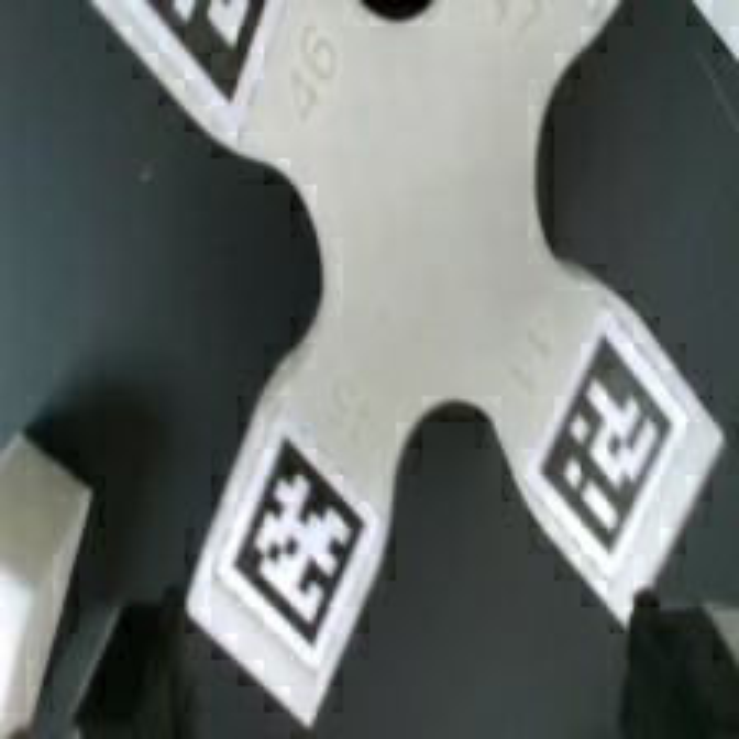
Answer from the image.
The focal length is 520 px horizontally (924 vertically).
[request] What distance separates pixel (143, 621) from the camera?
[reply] The depth is 75 millimetres.
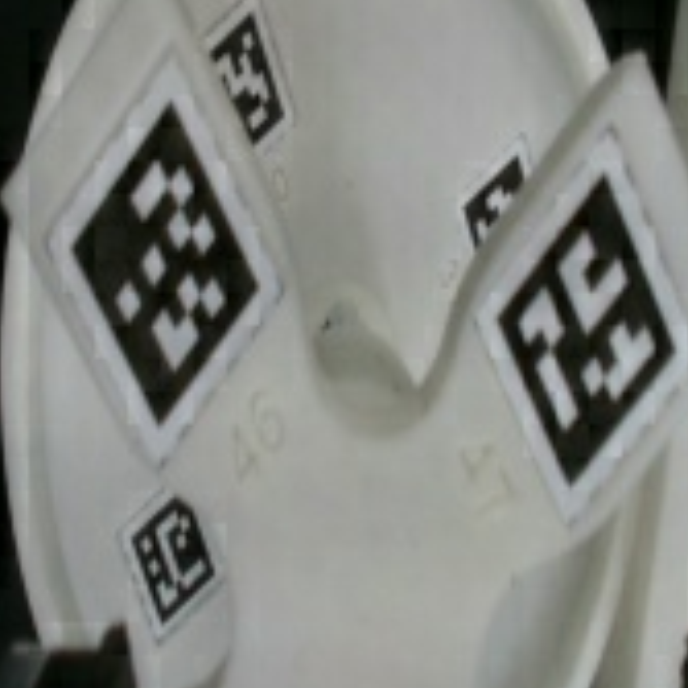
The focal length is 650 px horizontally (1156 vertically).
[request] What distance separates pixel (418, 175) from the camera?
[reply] The depth is 211 millimetres.
